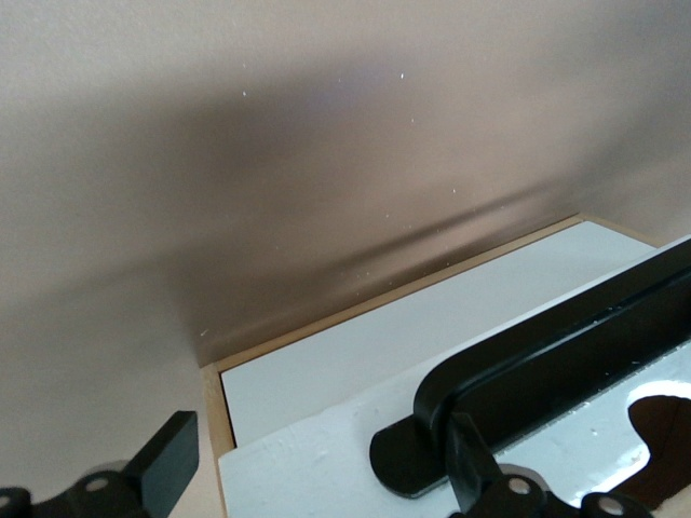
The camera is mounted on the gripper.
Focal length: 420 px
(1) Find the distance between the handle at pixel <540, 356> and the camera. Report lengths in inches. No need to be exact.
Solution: 6 inches
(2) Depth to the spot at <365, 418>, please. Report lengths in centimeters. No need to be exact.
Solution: 22 centimeters
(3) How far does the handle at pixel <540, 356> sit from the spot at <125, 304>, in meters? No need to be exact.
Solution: 0.22 meters
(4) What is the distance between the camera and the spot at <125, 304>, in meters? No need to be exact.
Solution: 0.24 meters
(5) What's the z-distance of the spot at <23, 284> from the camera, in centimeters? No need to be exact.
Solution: 22 centimeters
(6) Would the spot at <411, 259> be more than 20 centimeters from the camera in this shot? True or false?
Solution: True
